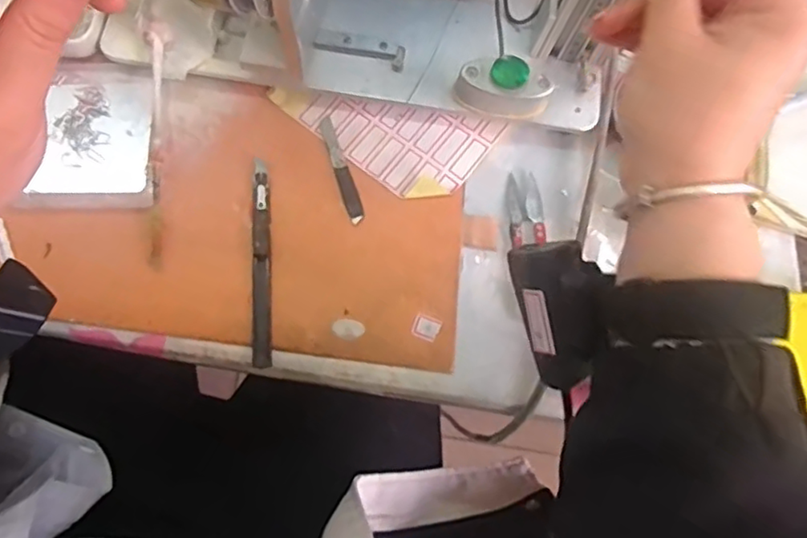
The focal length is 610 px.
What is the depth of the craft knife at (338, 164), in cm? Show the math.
Edge pixels: (323, 118), (359, 223)
Physical size parallel to the image plane ≈ 7.6 cm
Apparent size = sqrt((359 - 323)^2 + (223 - 118)^2) = 111 px
Distance = focal length * physical size / apparent size = 610 * 7.6 / 111 = 41.8 cm
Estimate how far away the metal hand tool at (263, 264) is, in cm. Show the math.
Edge pixels: (261, 161), (261, 369)
Physical size parallel to the image plane ≈ 13.4 cm
Apparent size = 369 - 161 = 208 px
Distance = focal length * physical size / apparent size = 610 * 13.4 / 208 = 39.3 cm
